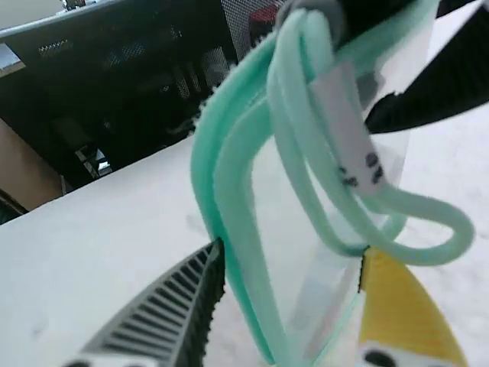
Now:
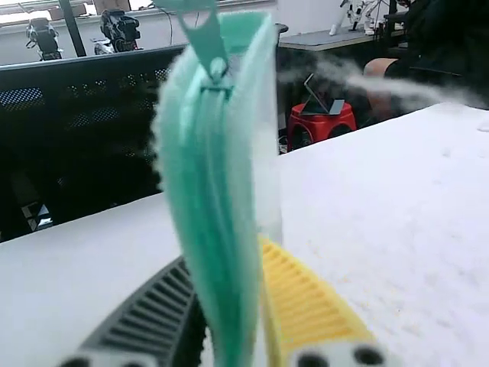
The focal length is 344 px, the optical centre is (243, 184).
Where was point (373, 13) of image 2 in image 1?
out of view
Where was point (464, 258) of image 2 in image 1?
out of view
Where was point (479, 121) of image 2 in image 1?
out of view
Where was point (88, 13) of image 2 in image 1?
out of view
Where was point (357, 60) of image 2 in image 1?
out of view
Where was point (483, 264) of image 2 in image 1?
out of view
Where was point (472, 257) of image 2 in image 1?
out of view
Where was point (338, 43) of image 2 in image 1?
out of view
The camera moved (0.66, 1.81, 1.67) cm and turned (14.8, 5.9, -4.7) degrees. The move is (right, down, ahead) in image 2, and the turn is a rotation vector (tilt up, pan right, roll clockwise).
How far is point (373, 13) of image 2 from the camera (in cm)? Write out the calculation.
In image 1: out of view, so can't triangulate
Depth by eye ≈ 195.6 cm
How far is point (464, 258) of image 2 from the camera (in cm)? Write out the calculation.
In image 1: out of view, so can't triangulate
Depth by eye ≈ 32.1 cm
